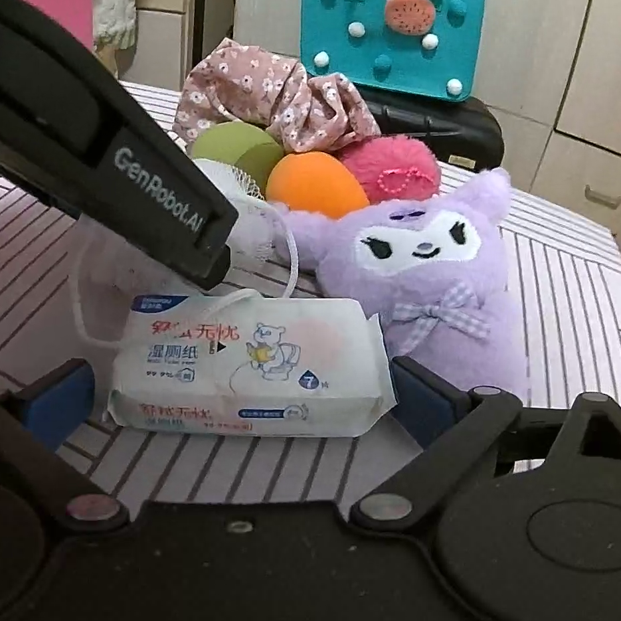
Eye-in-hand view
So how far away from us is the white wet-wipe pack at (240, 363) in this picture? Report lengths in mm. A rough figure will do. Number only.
136
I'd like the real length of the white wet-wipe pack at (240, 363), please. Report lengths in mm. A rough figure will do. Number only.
78
